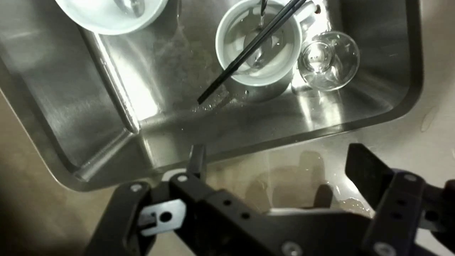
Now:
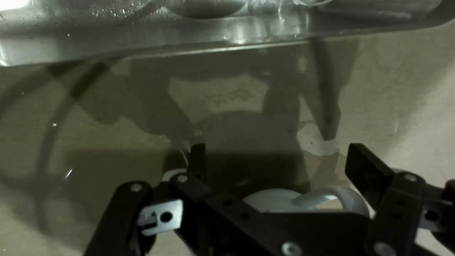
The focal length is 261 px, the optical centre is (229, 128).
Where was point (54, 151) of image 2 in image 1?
hidden
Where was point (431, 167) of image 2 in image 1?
hidden
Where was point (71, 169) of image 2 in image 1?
hidden
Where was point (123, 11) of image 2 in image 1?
[210, 106]
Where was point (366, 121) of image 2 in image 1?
hidden
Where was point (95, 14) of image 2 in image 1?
[194, 110]
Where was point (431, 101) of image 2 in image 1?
[411, 163]
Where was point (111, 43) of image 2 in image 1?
[204, 127]
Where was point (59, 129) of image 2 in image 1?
hidden
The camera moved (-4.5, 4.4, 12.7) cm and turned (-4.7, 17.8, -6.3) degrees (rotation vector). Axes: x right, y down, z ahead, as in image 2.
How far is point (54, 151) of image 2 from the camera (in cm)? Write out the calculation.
In image 1: hidden, so can't triangulate
Depth by eye ~ 14.8 cm
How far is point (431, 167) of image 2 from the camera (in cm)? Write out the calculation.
In image 1: hidden, so can't triangulate
Depth by eye ~ 19.8 cm
